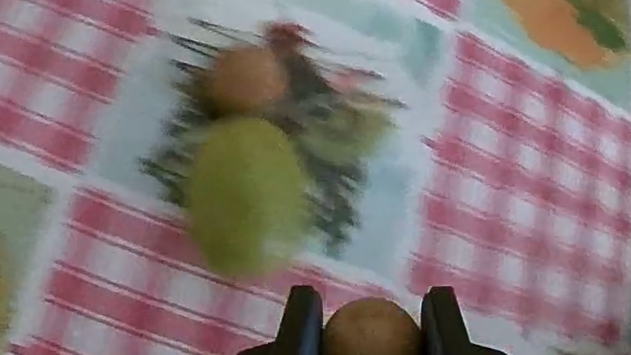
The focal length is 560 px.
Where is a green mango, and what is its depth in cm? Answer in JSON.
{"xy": [246, 198], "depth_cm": 15.8}
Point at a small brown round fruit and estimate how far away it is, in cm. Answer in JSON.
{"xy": [372, 341], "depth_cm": 10.7}
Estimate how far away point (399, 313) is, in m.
0.114
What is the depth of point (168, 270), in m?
0.176
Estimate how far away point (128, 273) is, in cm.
17.0
